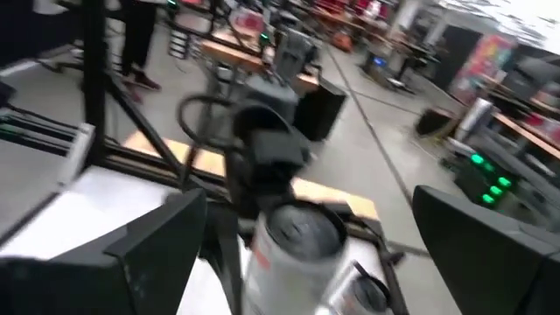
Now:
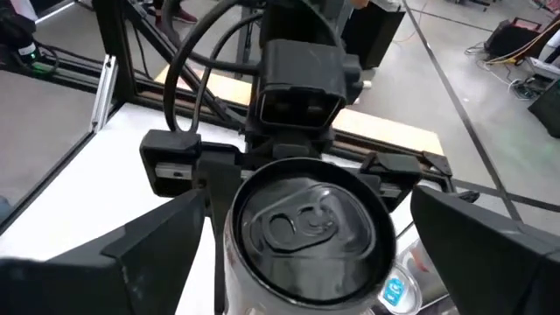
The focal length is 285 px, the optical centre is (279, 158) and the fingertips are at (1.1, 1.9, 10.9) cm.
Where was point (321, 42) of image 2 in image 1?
[280, 128]
